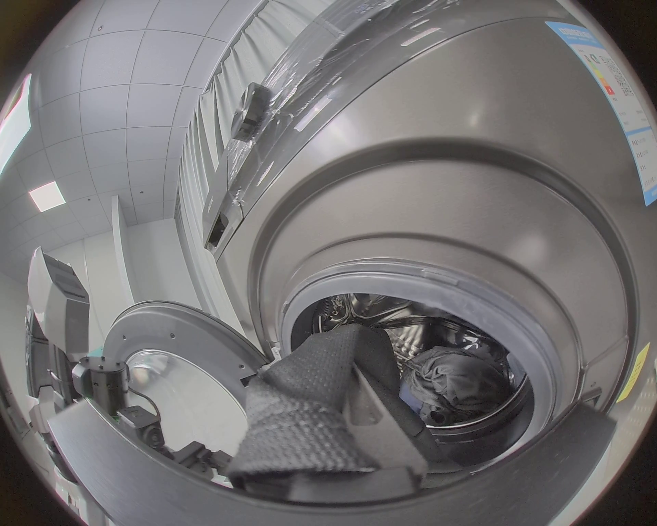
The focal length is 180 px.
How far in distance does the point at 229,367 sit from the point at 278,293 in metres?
0.16

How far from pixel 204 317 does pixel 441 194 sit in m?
0.34

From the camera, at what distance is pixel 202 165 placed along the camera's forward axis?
49.86 inches

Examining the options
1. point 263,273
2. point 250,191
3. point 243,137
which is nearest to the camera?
point 243,137

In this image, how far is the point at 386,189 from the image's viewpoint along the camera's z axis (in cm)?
10.1

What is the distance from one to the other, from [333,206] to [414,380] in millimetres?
349

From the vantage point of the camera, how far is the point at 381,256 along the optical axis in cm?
11.8

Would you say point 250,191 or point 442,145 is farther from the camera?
point 250,191

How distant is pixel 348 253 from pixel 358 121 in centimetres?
9.1

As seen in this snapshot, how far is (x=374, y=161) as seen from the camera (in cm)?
9.7

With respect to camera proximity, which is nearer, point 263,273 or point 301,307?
point 301,307

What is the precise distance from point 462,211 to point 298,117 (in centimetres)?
12.9

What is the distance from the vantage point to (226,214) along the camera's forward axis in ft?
0.76

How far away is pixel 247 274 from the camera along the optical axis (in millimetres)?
251

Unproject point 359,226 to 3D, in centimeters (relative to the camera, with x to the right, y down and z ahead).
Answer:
(2.1, -2.5, 12.3)

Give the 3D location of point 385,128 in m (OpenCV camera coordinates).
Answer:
(0.032, -0.076, 0.084)

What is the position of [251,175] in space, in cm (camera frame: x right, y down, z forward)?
(-8.1, -9.1, 16.7)

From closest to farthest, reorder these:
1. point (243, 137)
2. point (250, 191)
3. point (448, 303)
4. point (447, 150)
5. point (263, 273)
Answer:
point (447, 150), point (448, 303), point (243, 137), point (250, 191), point (263, 273)

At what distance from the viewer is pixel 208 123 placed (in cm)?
112.7

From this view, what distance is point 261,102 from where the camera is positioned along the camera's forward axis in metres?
0.12

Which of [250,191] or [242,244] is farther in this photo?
[242,244]

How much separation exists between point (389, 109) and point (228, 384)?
38.5cm

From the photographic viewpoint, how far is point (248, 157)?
15.7cm
